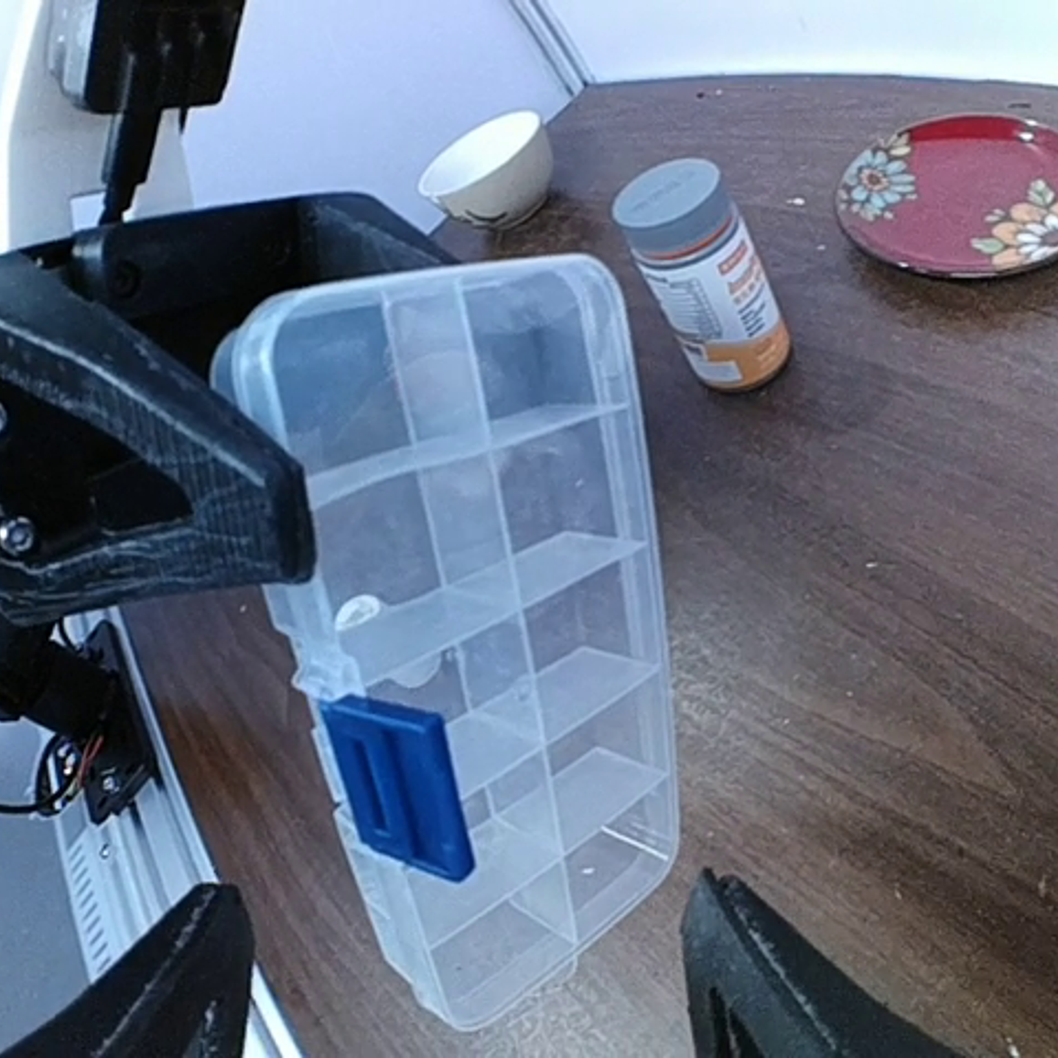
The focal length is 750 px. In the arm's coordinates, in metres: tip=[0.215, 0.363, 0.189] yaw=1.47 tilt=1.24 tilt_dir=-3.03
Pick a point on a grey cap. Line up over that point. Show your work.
Grey cap: at (675, 203)
Spot straight below the gripper: (758, 996)
Offset right in the image ≈ 0.072 m (measured parallel to the ground, though from here the point appears left of the landing spot)
Offset up in the image ≈ 0.270 m
Image right, in the arm's axes = (cos(yaw), sin(yaw)) = (cos(1.47), sin(1.47)) = (0.101, 0.995)
Image up, in the arm's axes = (-sin(yaw), cos(yaw)) = (-0.995, 0.101)
Move = offset right · image right + offset up · image up = 0.072 · (0.101, 0.995) + 0.270 · (-0.995, 0.101) = (-0.261, 0.099) m
New position = tip + move = (0.215, 0.363) + (-0.261, 0.099) = (-0.046, 0.462) m
Length of the move = √((-0.261)² + 0.099²) = 0.279 m
Lined up to begin with (within 0.02 m)? 0.279 ≥ 0.02, so no
